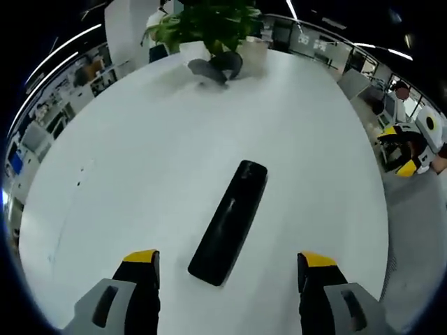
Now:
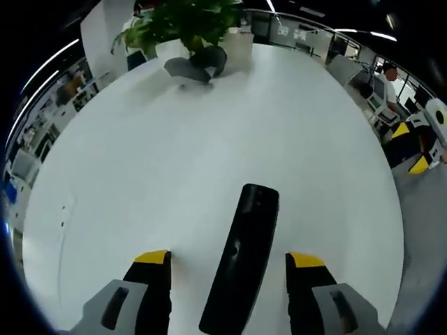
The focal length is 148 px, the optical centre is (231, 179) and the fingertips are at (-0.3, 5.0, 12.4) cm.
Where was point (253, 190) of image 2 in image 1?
[249, 165]
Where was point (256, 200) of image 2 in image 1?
[249, 171]
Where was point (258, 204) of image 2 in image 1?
[250, 174]
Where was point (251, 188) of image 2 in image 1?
[247, 163]
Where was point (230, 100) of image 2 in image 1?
[242, 100]
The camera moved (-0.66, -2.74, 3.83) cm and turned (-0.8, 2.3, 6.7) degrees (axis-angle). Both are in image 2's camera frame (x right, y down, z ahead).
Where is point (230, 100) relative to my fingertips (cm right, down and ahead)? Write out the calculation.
In image 1: (242, 100)
Lens distortion: small
Without the rotation = (242, 100) rotated by (0.8, -2.3, -6.7) degrees = (227, 97)
Disparity in x = 227 - 230 = -3 px, too small to triangulate
Depth by eye ~ 24.9 cm
Right of the camera ~ -0.2 cm
Down from the camera ~ -14.9 cm
Offset = (right, down, depth) - fingertips = (-0.2, -14.9, 24.9) - (-0.3, 5.0, 12.4) = (0.1, -19.9, 12.5) cm
Between the fingers? no
